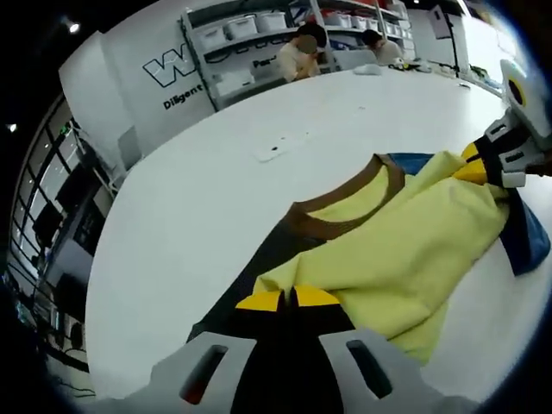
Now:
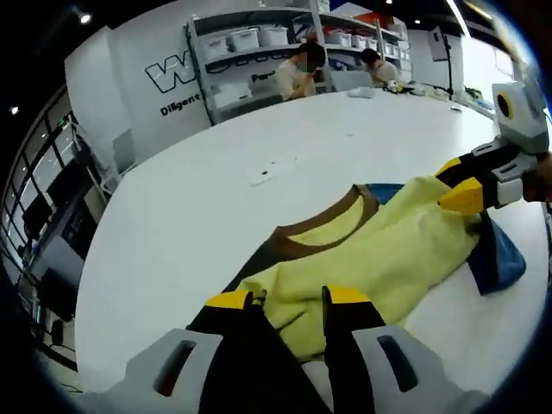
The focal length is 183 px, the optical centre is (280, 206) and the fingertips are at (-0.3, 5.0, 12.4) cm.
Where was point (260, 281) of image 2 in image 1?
[275, 279]
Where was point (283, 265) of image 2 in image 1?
[304, 255]
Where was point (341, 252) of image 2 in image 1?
[370, 231]
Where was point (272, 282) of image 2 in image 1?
[292, 277]
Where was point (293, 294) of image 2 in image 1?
[320, 284]
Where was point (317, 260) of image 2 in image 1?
[344, 243]
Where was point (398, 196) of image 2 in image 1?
[427, 168]
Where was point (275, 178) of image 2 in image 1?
[285, 153]
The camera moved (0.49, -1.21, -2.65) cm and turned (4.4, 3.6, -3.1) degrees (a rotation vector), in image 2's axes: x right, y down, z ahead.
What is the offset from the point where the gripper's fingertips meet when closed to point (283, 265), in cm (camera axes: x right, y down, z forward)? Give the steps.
Same point in image 1: (304, 255)
Lens distortion: small
Corrected for the turn = (304, 255) rotated by (-4.4, -3.6, 3.1) degrees = (290, 271)
Disparity in x = 290 − 283 = 7 px, too small to triangulate
Estimated depth ≈ 15.2 cm
Right of the camera = (x − centre x) × depth ÷ focal length = (283 − 280) × 15.2 ÷ 183 = 0.2 cm
Down from the camera = (y − centre y) × depth ÷ focal length = (265 − 206) × 15.2 ÷ 183 = 4.9 cm
Offset = (right, down, depth) − fingertips = (0.2, 4.9, 15.2) − (-0.3, 5.0, 12.4) = (0.5, -0.1, 2.8) cm
Would the fingertips close on that exact spot? no
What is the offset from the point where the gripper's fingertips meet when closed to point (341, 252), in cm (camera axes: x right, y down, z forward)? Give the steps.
Same point in image 1: (370, 231)
Lens distortion: too large to triangulate
Estimated depth ≈ 13.8 cm
Right of the camera ≈ 5.0 cm
Down from the camera ≈ 3.6 cm
Offset = (right, down, depth) − fingertips = (5.0, 3.6, 13.8) − (-0.3, 5.0, 12.4) = (5.3, -1.4, 1.4) cm
Would the fingertips close on that exact spot? no
